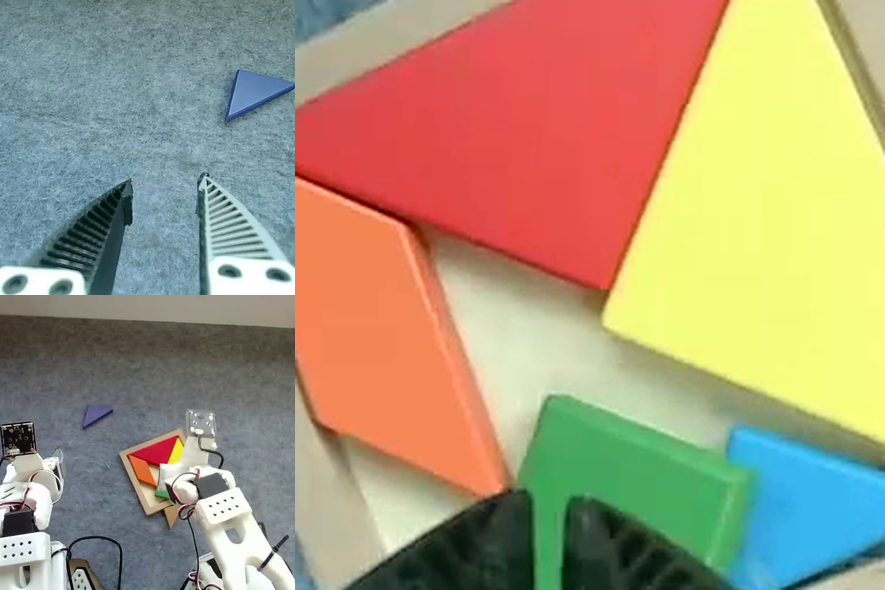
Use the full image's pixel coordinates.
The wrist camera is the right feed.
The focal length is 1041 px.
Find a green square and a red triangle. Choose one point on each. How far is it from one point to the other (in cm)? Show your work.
Green square: at (641, 477), depth ≈ 15.6 cm
Red triangle: at (513, 93), depth ≈ 16.4 cm
Gap across the image ≈ 6.3 cm
Depth gap = 16.4 - 15.6 = 0.8 cm
Total distance = √(gap across the image² + depth gap²) = √(6.3² + 0.8²) = 6.4 cm
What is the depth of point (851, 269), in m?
0.15
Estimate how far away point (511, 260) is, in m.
0.17
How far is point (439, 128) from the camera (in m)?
0.17
